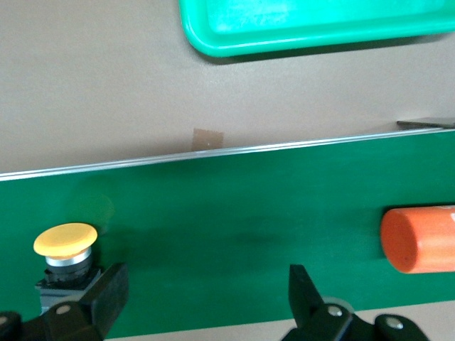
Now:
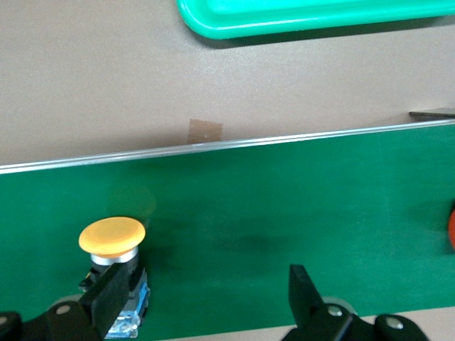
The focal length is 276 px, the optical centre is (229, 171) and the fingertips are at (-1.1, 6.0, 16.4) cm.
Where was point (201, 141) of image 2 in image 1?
[204, 149]
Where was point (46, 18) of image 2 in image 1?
[64, 38]
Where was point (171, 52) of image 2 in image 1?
[177, 68]
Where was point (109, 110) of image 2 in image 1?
[120, 120]
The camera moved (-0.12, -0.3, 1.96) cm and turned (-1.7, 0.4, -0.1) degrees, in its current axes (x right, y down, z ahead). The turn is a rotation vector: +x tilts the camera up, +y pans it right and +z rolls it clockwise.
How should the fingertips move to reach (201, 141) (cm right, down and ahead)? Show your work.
In image 1: (204, 149)
Lens distortion: small
With the camera's turn undone = (204, 149) rotated by (1.7, -0.4, 0.1) degrees = (202, 141)
Parallax in x = 202 - 201 = 1 px, too small to triangulate
Depth ~ 24.8 cm
Right of the camera = (x - centre x) * depth / focal length = (201 - 229) * 24.8 / 276 = -2.5 cm
Down from the camera = (y - centre y) * depth / focal length = (141 - 171) * 24.8 / 276 = -2.7 cm
Offset = (right, down, depth) - fingertips = (-2.5, -2.7, 24.8) - (-1.1, 6.0, 16.4) = (-1.4, -8.7, 8.4) cm
If I closed now, would that point be between the fingertips? no
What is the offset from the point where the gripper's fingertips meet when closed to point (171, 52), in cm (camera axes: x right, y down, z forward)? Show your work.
In image 1: (177, 68)
Lens distortion: small
With the camera's turn undone = (177, 68) rotated by (1.7, -0.4, 0.1) degrees = (175, 58)
Parallax in y = 58 - 52 = 6 px, too small to triangulate
Depth ~ 22.8 cm
Right of the camera = (x - centre x) * depth / focal length = (171 - 229) * 22.8 / 276 = -4.8 cm
Down from the camera = (y - centre y) * depth / focal length = (52 - 171) * 22.8 / 276 = -9.8 cm
Offset = (right, down, depth) - fingertips = (-4.8, -9.8, 22.8) - (-1.1, 6.0, 16.4) = (-3.7, -15.8, 6.4) cm
If I closed now, would that point be between the fingertips? no
